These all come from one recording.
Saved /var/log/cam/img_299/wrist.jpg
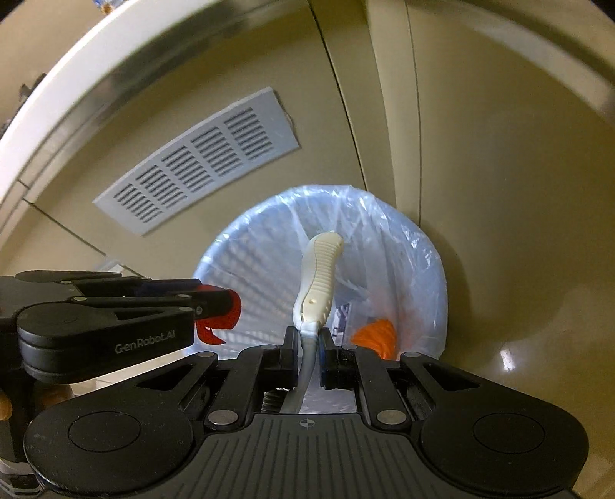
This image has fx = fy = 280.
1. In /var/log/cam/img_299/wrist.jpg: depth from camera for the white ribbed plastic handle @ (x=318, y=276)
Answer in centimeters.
16
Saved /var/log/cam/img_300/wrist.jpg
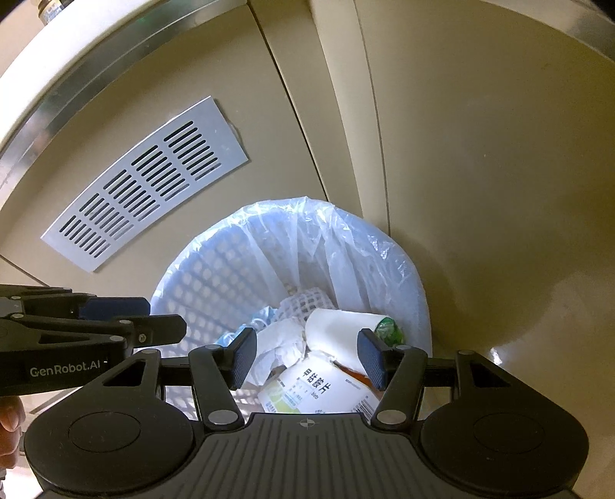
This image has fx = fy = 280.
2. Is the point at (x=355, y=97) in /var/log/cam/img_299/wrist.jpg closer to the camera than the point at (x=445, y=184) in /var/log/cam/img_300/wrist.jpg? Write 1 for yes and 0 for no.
0
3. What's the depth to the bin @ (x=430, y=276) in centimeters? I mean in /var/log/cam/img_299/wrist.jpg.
21
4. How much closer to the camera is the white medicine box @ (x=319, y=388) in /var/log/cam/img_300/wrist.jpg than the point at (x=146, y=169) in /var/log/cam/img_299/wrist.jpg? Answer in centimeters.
4
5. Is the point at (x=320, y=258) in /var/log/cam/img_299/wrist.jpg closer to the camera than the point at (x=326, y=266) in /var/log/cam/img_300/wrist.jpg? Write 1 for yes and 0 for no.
1
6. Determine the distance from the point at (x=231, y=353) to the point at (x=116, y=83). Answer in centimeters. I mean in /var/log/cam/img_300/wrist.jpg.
21
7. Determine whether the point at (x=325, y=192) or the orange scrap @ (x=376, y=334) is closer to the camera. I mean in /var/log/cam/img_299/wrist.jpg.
point at (x=325, y=192)
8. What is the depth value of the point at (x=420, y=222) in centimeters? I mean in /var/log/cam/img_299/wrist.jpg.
35
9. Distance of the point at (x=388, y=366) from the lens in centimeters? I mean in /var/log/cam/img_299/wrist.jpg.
9
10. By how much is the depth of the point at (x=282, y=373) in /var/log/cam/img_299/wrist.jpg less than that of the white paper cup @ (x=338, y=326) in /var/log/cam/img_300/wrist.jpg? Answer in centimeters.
14
